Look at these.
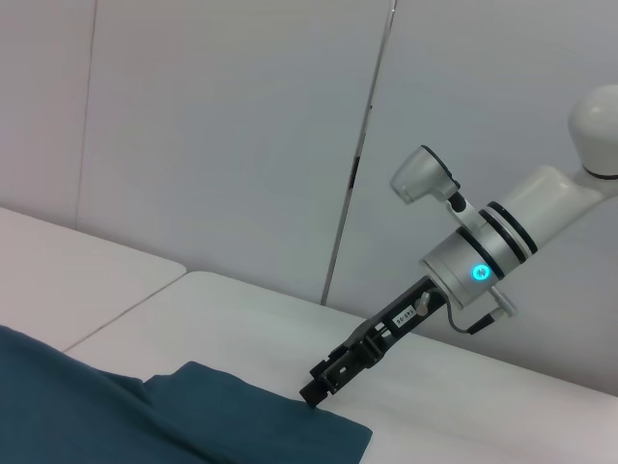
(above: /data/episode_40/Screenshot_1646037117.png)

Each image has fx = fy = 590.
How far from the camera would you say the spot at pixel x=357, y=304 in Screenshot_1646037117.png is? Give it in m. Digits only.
0.785
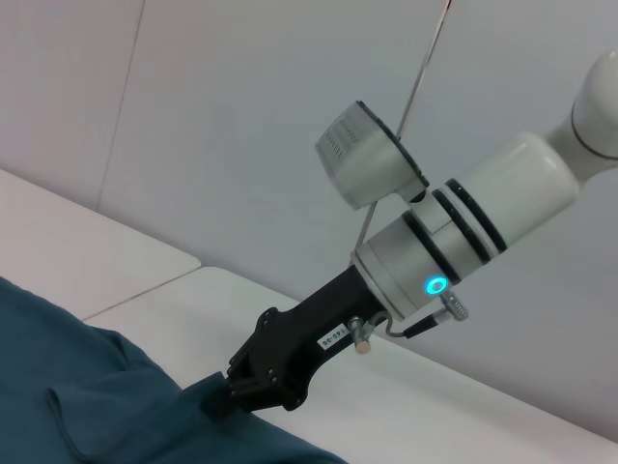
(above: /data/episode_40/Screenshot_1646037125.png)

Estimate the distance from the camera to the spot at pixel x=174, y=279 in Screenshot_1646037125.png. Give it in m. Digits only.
0.737
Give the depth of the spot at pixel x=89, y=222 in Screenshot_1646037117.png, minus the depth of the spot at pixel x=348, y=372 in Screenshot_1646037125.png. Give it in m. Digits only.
0.224
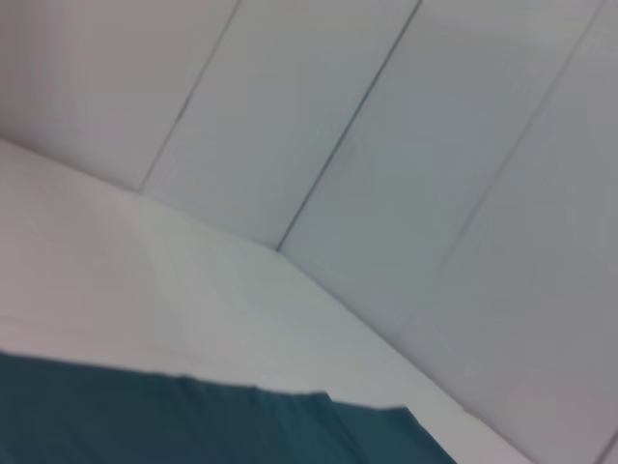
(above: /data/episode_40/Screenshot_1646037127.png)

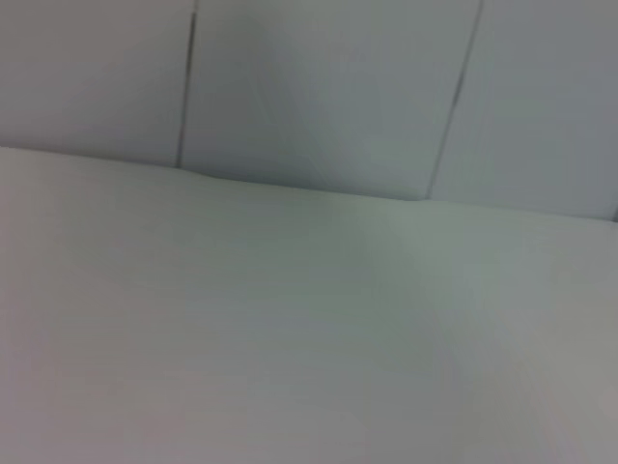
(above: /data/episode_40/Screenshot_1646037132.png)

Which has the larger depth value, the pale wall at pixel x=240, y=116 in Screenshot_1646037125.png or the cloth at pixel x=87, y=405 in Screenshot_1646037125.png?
pale wall
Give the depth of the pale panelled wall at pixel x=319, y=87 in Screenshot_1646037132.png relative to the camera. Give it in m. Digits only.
0.815
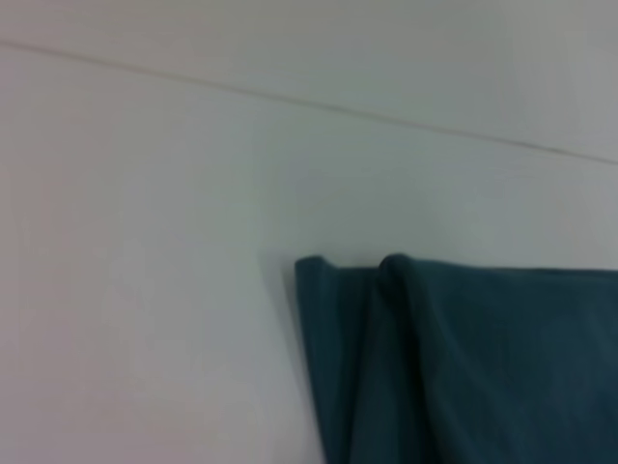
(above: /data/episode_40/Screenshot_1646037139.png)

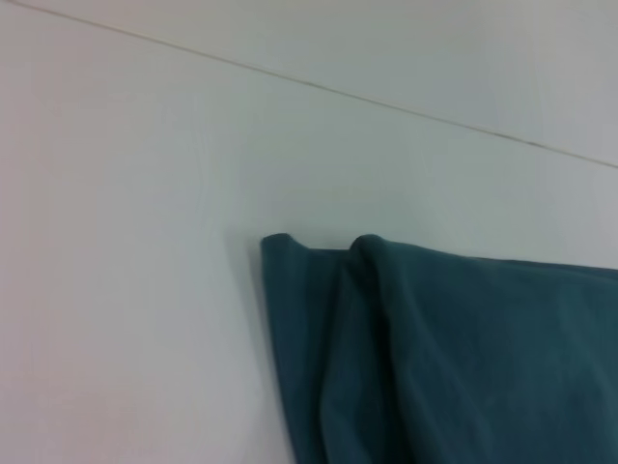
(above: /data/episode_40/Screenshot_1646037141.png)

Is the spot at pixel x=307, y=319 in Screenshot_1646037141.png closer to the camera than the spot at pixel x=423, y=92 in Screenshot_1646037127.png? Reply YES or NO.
YES
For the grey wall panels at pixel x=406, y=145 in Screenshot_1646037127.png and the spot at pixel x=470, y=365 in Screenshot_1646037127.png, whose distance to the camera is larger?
grey wall panels at pixel x=406, y=145 in Screenshot_1646037127.png
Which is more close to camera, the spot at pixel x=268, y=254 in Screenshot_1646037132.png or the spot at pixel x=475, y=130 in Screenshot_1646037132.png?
spot at pixel x=268, y=254 in Screenshot_1646037132.png
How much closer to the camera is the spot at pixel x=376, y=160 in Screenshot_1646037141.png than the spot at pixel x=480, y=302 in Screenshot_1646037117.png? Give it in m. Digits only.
0.415
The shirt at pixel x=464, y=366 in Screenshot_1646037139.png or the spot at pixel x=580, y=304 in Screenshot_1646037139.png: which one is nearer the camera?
shirt at pixel x=464, y=366 in Screenshot_1646037139.png
